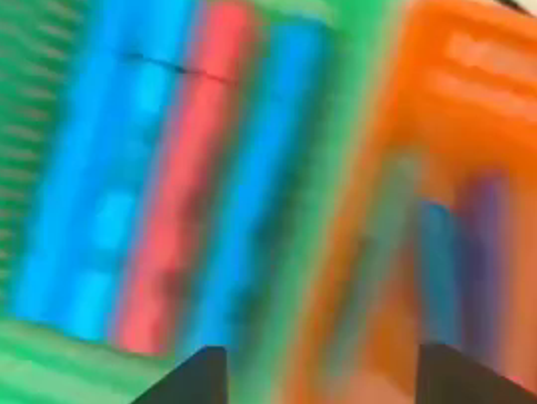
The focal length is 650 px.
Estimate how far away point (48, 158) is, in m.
0.22
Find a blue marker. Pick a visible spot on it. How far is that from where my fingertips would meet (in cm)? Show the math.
Where the fingertips would meet: at (326, 370), depth ≈ 10.9 cm
Blue marker: at (295, 58), depth ≈ 20.7 cm
Forward = object depth − fingertip depth = 20.7 − 10.9 = 9.8 cm
Right of the fingertips ≈ -0.1 cm
Down from the fingertips ≈ -8.3 cm
Total distance = √(forward² + right² + down²) = √(9.8² + (-0.1)² + (-8.3)²) = 12.8 cm
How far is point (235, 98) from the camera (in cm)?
21.2
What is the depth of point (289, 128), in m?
0.21
